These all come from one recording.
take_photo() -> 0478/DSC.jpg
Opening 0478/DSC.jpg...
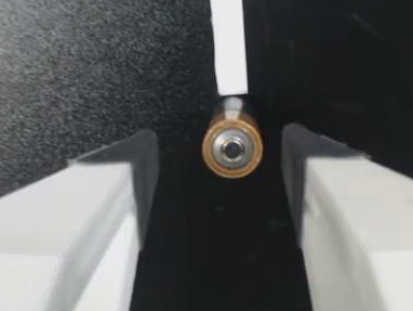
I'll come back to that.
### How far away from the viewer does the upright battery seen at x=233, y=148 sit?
12.2 centimeters

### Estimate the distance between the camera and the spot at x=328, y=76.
20.0 centimeters

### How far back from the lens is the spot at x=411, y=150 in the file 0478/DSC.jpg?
20.4 centimeters

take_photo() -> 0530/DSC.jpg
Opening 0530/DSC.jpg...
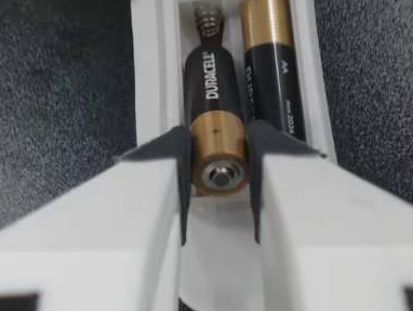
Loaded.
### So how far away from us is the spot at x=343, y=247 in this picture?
6.8 centimeters

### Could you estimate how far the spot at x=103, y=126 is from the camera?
20.4 centimeters

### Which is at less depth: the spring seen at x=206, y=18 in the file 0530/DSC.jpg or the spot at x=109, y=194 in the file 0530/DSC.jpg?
the spot at x=109, y=194 in the file 0530/DSC.jpg

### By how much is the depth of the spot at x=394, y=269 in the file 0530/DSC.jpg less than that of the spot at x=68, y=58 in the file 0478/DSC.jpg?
13.8 centimeters

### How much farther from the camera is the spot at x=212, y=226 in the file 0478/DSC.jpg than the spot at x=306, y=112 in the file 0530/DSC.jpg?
3.7 centimeters

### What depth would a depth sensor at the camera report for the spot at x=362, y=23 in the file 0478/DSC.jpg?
19.7 centimeters

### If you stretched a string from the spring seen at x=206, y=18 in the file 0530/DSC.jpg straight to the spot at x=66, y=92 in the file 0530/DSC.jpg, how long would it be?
4.9 centimeters

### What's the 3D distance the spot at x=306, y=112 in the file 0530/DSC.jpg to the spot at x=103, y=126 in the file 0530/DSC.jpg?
6.4 centimeters

